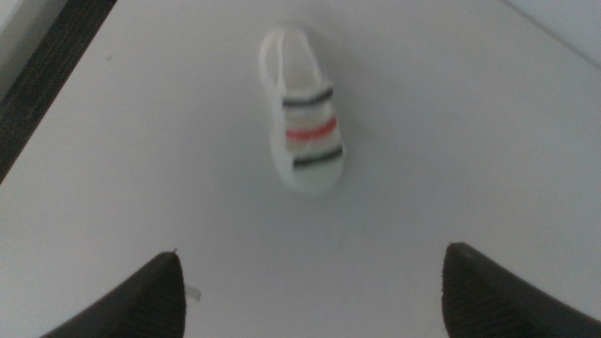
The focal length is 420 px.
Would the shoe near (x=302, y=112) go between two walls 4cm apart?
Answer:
No.
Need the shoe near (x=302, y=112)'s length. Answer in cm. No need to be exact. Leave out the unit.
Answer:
14
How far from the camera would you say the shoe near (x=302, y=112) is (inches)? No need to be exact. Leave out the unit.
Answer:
13
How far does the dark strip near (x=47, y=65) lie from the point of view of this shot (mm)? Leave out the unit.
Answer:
325
